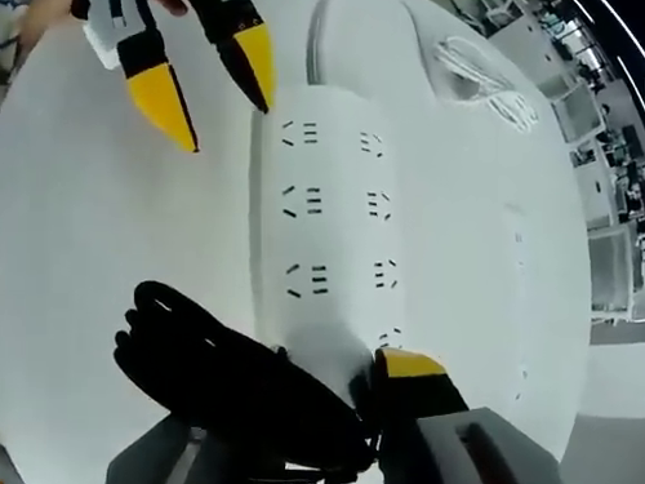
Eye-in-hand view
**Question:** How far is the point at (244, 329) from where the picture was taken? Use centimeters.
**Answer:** 16.2cm

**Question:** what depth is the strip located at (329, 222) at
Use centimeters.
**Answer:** 16.5cm

